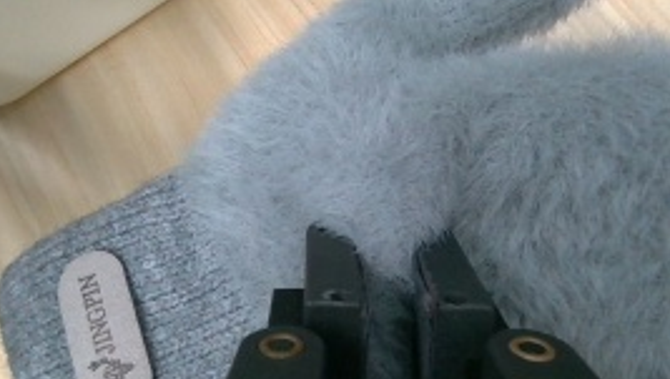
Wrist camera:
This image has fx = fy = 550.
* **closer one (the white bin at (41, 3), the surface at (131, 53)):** white bin at (41, 3)
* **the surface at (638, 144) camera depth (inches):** 4
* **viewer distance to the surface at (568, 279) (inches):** 4
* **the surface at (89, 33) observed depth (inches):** 9
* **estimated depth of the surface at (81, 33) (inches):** 8
